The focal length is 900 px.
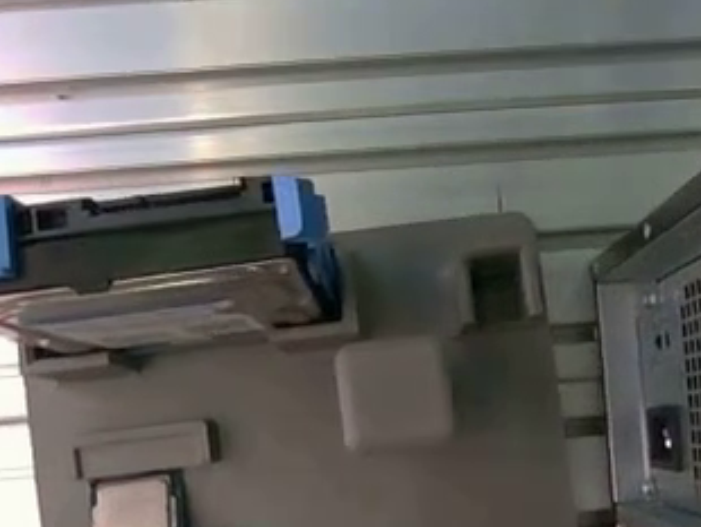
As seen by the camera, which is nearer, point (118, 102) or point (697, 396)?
point (697, 396)

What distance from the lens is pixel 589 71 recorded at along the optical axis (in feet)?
1.295

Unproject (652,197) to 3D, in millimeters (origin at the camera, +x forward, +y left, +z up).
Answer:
(383, -129, 28)

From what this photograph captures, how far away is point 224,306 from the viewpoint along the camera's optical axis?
0.906 feet

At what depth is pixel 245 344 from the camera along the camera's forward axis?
1.216ft

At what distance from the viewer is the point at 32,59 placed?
40.7cm

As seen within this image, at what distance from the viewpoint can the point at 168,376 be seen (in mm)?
370

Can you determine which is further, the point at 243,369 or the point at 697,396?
the point at 243,369

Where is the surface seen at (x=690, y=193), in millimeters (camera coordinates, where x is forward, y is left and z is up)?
(250, -95, 20)

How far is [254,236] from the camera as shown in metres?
0.228

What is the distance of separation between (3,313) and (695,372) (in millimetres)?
217

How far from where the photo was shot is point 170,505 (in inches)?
13.96

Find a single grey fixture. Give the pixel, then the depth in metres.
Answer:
(306, 421), 0.365 metres

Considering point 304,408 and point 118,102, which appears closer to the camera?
point 304,408

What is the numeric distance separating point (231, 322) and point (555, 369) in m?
0.139

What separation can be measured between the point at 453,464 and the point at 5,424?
18.8 cm

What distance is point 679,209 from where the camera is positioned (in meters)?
0.261

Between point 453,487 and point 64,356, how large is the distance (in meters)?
0.160
